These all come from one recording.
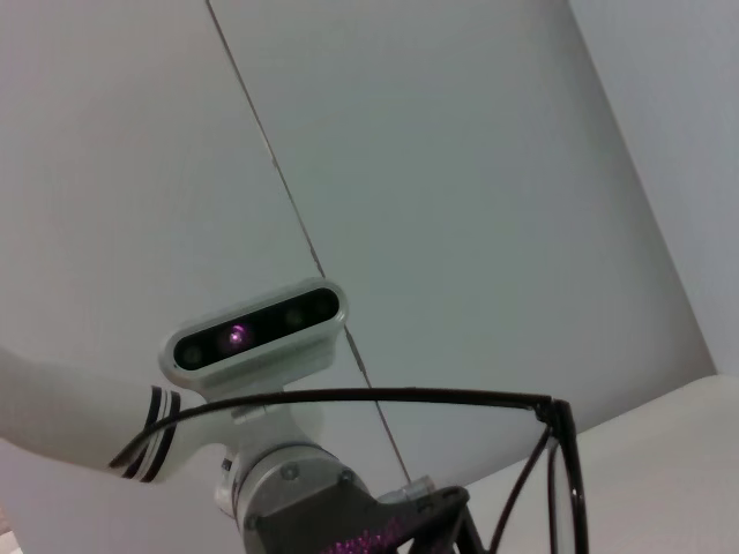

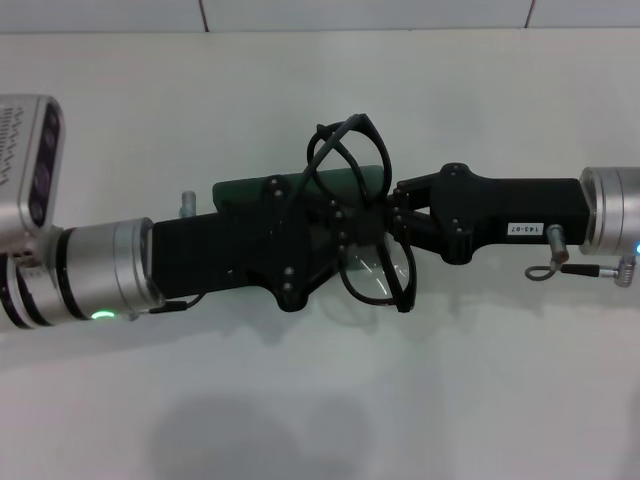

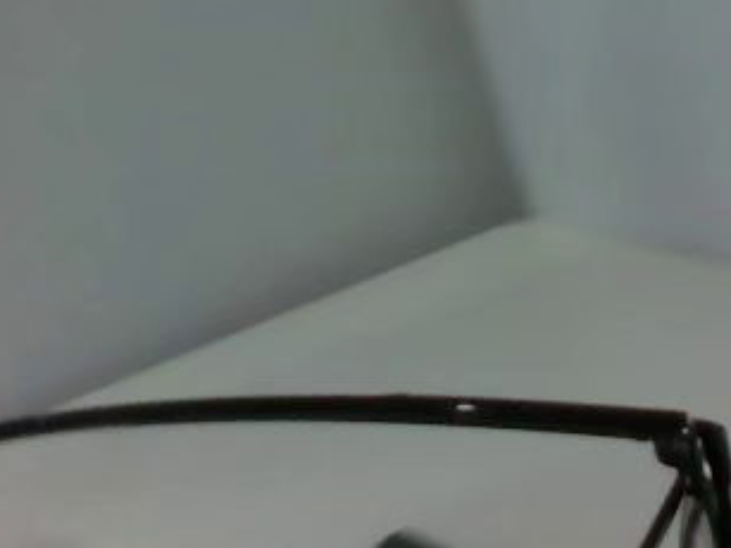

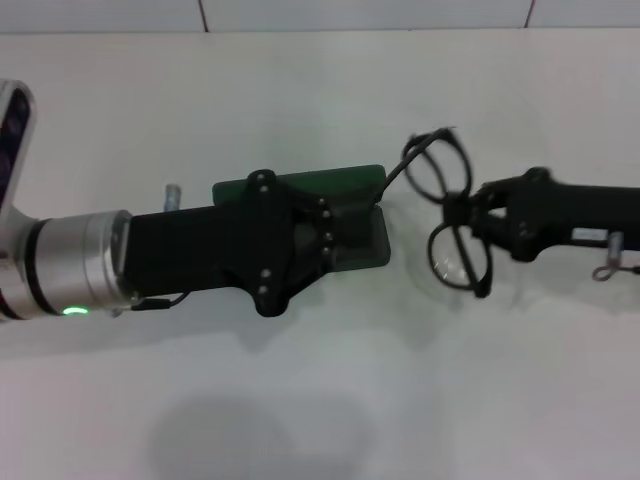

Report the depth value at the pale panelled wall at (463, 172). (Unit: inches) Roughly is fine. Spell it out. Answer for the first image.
thirty inches
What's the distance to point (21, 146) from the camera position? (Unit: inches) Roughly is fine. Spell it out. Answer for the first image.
twenty-seven inches
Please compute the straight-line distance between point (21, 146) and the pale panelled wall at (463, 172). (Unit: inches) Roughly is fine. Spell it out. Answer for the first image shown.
seventeen inches
